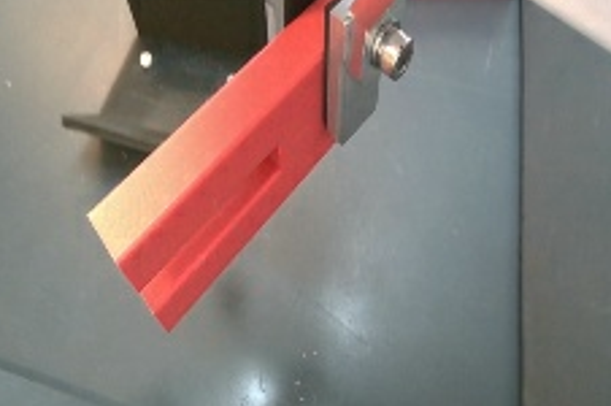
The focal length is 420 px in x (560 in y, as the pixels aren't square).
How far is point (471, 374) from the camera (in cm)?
26.0
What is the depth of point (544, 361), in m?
0.245
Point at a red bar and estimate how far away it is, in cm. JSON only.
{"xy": [174, 228], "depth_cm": 11.7}
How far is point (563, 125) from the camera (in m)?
0.299
